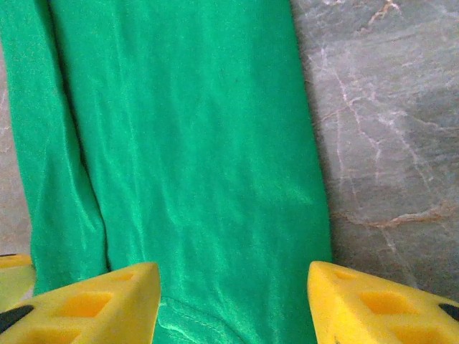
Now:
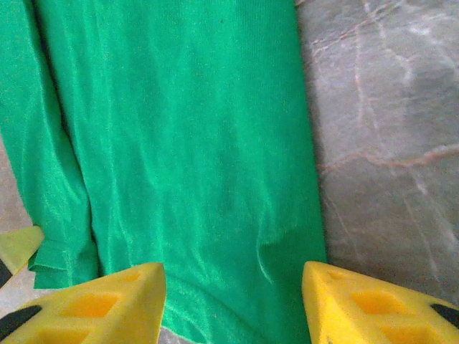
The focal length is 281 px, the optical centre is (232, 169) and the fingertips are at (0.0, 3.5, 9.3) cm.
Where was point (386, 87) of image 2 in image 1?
[361, 161]
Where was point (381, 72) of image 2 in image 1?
[357, 149]
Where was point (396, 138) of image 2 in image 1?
[370, 204]
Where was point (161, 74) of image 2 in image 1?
[182, 122]
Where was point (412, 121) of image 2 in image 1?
[382, 191]
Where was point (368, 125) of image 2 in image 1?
[348, 191]
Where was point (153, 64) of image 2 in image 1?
[174, 112]
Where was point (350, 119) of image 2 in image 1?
[333, 184]
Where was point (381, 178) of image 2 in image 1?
[359, 235]
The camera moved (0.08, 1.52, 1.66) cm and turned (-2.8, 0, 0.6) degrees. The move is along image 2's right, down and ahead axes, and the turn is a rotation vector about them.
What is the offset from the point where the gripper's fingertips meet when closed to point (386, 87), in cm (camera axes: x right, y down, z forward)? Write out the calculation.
Same point in image 1: (361, 161)
Lens distortion: small
With the camera's turn undone = (361, 161) rotated by (2.8, 0, -0.6) degrees = (361, 146)
Parallax in y = 146 - 87 = 59 px
Pixels from centre = 146 - 169 = -23 px
Depth = (focal length × move down - pixels from centre × move ahead) / parallax = (281 × 1.52 - (-23) × 1.66) / 59 = (427.12 - (-38.18)) / 59 = 465.3 / 59 = 7.9 cm
Right of the camera = (x - centre x) × depth / focal length = (386 - 232) × 7.9 / 281 = 4.3 cm
Down from the camera = (y - centre y) × depth / focal length = (87 - 169) × 7.9 / 281 = -2.3 cm
From the fingertips = (right, down, depth) - fingertips = (4.3, -2.3, 7.9) - (0.0, 3.5, 9.3) = (4.3, -5.8, -1.4) cm
Would closing now pinch that exact spot? no
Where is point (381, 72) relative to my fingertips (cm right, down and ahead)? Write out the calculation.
Same point in image 1: (357, 149)
Lens distortion: small
With the camera's turn undone = (357, 149) rotated by (2.8, 0, -0.6) degrees = (357, 134)
Parallax in y = 134 - 72 = 62 px
Pixels from centre = 134 - 169 = -35 px
Depth = (focal length × move down - pixels from centre × move ahead) / parallax = (281 × 1.52 - (-35) × 1.66) / 62 = (427.12 - (-58.1)) / 62 = 485.22 / 62 = 7.8 cm
Right of the camera = (x - centre x) × depth / focal length = (381 - 232) × 7.8 / 281 = 4.1 cm
Down from the camera = (y - centre y) × depth / focal length = (72 - 169) × 7.8 / 281 = -2.7 cm
From the fingertips = (right, down, depth) - fingertips = (4.1, -2.7, 7.8) - (0.0, 3.5, 9.3) = (4.1, -6.2, -1.5) cm
Would closing now pinch that exact spot? no
